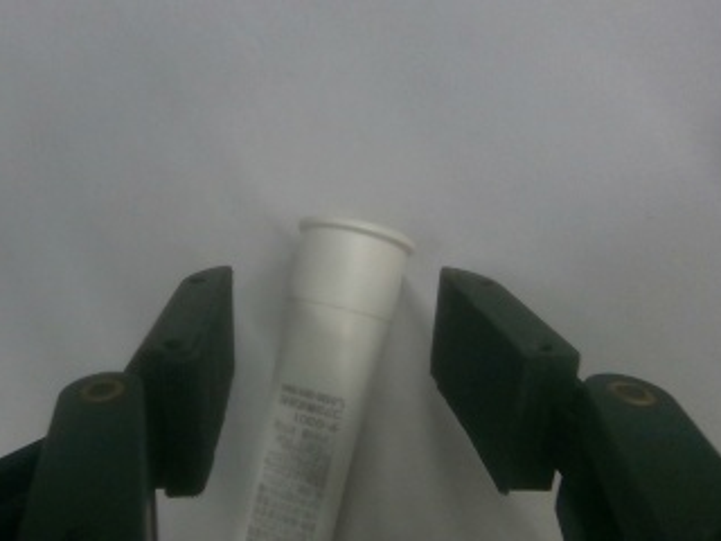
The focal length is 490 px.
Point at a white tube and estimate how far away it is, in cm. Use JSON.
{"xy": [352, 253], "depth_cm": 10.0}
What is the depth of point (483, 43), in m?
0.13
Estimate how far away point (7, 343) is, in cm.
13.3
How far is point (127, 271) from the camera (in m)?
0.13
